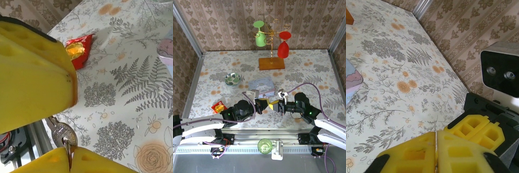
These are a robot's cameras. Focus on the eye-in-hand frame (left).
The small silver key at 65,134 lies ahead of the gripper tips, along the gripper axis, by 0.7 cm.
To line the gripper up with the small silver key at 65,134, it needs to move 0.2 cm to the left.
